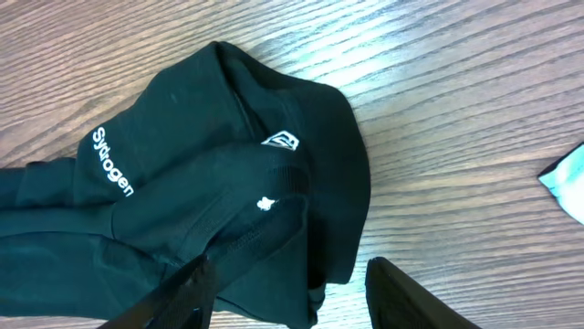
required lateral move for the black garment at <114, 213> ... left
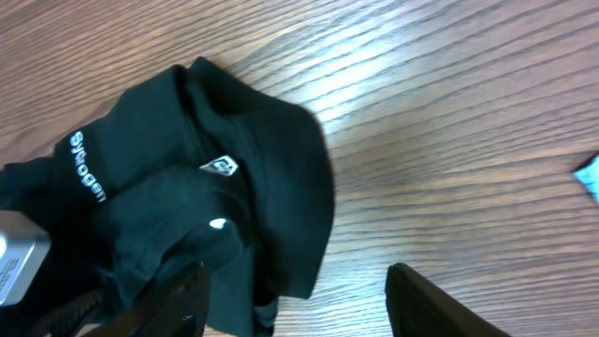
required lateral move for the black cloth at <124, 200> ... left
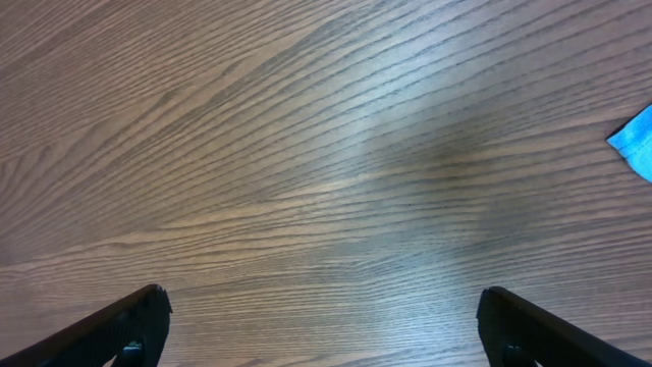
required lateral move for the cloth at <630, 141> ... right
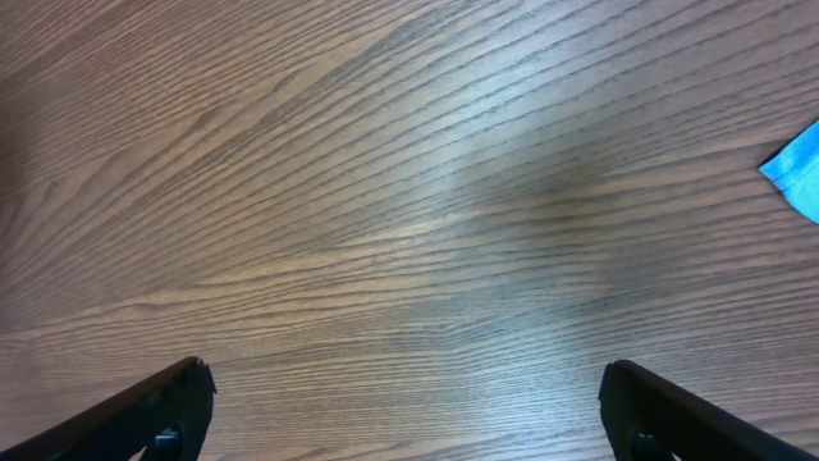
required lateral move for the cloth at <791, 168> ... right
